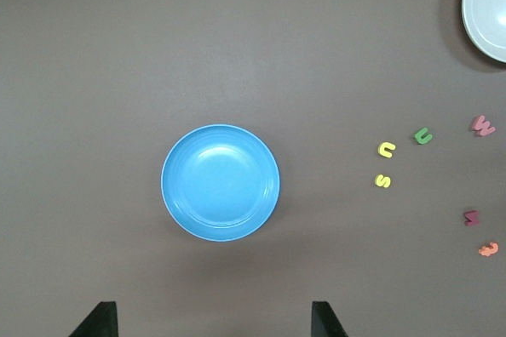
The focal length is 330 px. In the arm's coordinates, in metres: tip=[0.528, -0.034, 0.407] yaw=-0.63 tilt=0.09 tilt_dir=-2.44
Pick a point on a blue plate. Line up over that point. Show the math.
Blue plate: pixel (221, 171)
Where the gripper would land: (235, 177)
Error right in the image ≈ -0.025 m
Error up in the image ≈ 0.012 m
Image right, in the arm's axes = (cos(yaw), sin(yaw)) = (cos(-0.63), sin(-0.63)) = (0.808, -0.589)
Image up, in the arm's axes = (-sin(yaw), cos(yaw)) = (0.589, 0.808)
Move = error right * image right + error up * image up = -0.025 * (0.808, -0.589) + 0.012 * (0.589, 0.808) = (-0.013, 0.024) m
Goal = tip + move = (0.528, -0.034) + (-0.013, 0.024) = (0.515, -0.010) m
Length of the move = sqrt((-0.013)^2 + 0.024^2) = 0.027 m
Lined up before moving (within 0.02 m)? 0.027 >= 0.02, so no
